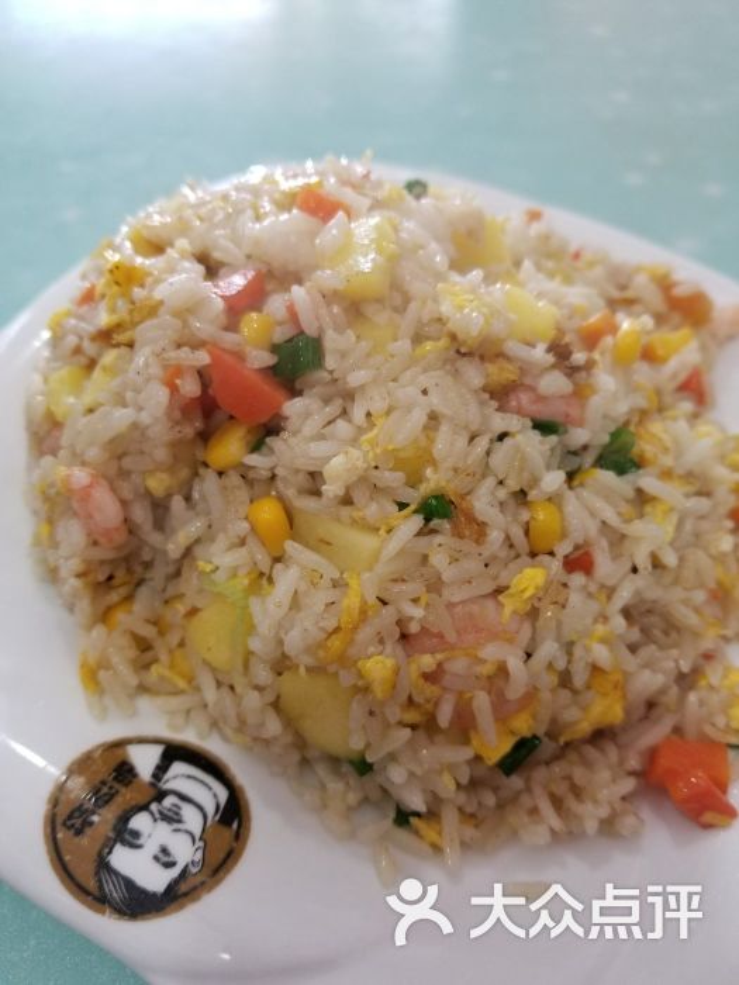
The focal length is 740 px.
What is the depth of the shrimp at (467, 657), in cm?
14.7
